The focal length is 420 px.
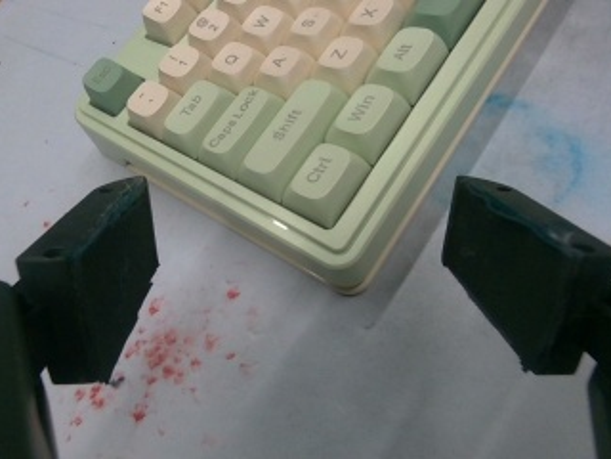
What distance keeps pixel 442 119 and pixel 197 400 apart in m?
0.115

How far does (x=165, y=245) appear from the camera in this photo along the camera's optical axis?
0.162 meters

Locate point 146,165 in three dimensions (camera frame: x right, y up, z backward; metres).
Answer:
(-0.062, 0.025, -0.157)

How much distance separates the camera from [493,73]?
5.52 inches

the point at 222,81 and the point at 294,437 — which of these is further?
the point at 222,81

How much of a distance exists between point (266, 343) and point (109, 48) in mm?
205

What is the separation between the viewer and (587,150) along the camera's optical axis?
0.422ft

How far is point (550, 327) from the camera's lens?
77mm

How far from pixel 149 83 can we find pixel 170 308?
0.275 ft

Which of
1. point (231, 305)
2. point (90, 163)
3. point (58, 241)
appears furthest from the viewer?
point (90, 163)

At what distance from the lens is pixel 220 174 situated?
135mm

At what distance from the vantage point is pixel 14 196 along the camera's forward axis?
20.5cm

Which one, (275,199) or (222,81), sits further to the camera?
(222,81)

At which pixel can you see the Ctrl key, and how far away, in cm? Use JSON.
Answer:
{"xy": [323, 176], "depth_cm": 11.8}

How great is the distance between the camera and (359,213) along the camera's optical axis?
0.386 ft

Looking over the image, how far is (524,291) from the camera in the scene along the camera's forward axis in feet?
0.270

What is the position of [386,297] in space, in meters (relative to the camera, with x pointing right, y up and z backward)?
(0.024, -0.021, -0.128)
